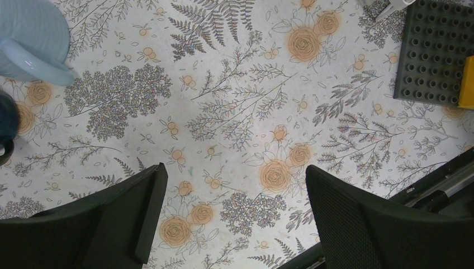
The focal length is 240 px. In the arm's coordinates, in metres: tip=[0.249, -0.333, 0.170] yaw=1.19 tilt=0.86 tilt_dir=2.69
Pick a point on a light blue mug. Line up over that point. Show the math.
Light blue mug: at (33, 23)
Where the gripper would land: (226, 149)
Offset right in the image ≈ -0.194 m
Offset up in the image ≈ 0.130 m
Image right, in the arm's axes = (cos(yaw), sin(yaw)) = (cos(1.19), sin(1.19)) = (0.372, 0.928)
Image up, in the arm's axes = (-sin(yaw), cos(yaw)) = (-0.928, 0.372)
Move = offset right × image right + offset up × image up = -0.194 × (0.372, 0.928) + 0.130 × (-0.928, 0.372) = (-0.193, -0.132) m
Goal = tip + move = (0.249, -0.333) + (-0.193, -0.132) = (0.056, -0.465) m
Distance to move = √((-0.193)² + (-0.132)²) = 0.234 m
Lined up to begin with (within 0.02 m)? 0.234 ≥ 0.02, so no
